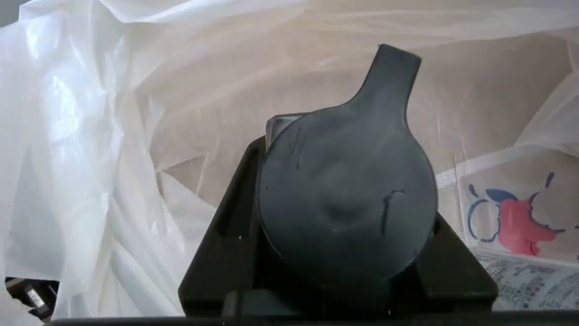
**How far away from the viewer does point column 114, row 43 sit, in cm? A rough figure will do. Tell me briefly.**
In this image, the depth of point column 114, row 43 is roughly 12 cm.

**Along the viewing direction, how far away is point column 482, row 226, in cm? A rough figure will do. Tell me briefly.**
Along the camera's viewing axis, point column 482, row 226 is 20 cm out.

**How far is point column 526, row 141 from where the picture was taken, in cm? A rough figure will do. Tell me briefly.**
From the viewpoint of this photo, point column 526, row 141 is 21 cm away.

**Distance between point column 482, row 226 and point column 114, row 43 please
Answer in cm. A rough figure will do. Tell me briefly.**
Measured point to point, point column 482, row 226 and point column 114, row 43 are 24 cm apart.

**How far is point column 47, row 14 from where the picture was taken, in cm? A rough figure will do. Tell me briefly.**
In this image, the depth of point column 47, row 14 is roughly 11 cm.

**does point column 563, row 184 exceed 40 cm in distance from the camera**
Nope

